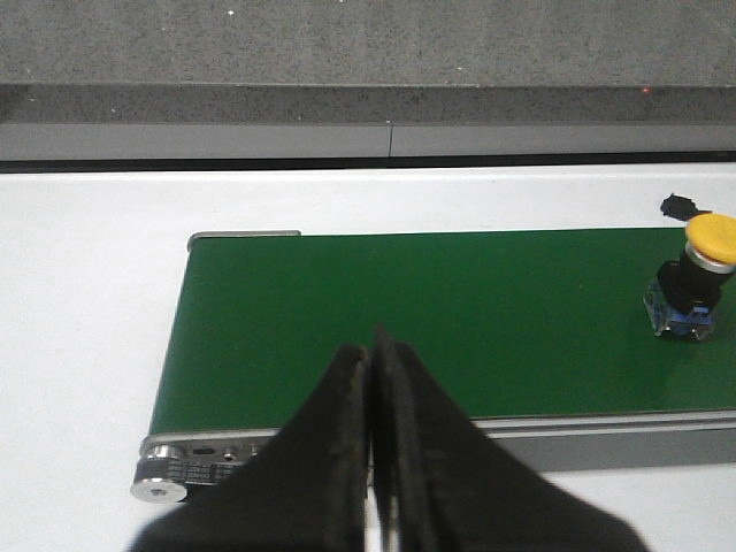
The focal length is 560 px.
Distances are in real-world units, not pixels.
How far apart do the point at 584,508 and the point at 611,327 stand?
325 millimetres

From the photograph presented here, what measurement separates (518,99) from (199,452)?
0.41m

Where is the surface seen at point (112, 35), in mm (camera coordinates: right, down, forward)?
(-253, -212, 560)

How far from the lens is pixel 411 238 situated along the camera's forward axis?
1.351 ft

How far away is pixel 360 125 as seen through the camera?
54.5 centimetres

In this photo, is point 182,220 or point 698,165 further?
point 698,165

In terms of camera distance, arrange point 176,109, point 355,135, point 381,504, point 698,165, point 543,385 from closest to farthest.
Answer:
1. point 381,504
2. point 543,385
3. point 176,109
4. point 355,135
5. point 698,165

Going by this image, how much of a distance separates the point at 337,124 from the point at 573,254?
25.4 cm

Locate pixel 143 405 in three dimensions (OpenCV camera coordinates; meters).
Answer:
(-0.153, 0.105, 0.385)

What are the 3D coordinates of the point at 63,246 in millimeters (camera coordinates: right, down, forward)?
(-261, -3, 486)

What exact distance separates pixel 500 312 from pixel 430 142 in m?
0.26

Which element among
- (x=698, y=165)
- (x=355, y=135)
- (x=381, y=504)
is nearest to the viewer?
(x=381, y=504)

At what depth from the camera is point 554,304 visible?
371mm

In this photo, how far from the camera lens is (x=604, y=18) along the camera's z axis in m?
0.64

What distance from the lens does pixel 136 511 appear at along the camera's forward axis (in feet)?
1.10

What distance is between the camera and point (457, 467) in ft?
0.23

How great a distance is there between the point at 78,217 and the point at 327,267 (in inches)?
10.54

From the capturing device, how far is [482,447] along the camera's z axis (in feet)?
0.25

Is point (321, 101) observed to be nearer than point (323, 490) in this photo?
No

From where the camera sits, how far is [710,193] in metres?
0.57

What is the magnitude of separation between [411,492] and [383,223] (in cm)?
45.7

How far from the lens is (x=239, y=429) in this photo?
30.2 centimetres

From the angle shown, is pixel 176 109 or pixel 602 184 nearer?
pixel 176 109
